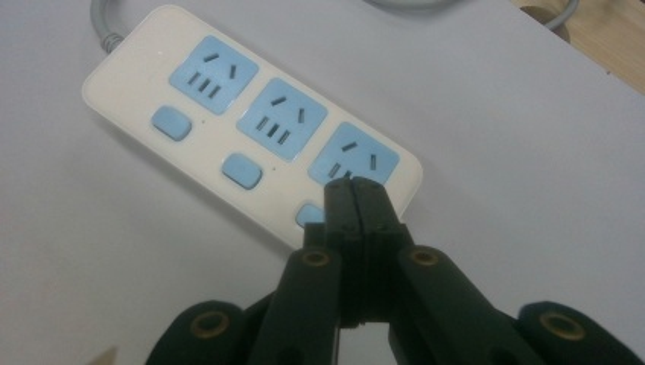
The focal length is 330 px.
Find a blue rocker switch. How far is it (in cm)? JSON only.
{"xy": [242, 171], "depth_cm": 15.5}
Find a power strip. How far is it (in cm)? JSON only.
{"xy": [251, 128], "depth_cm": 16.1}
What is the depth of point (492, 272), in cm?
18.2
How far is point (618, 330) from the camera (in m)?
0.180
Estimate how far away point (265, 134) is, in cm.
16.1
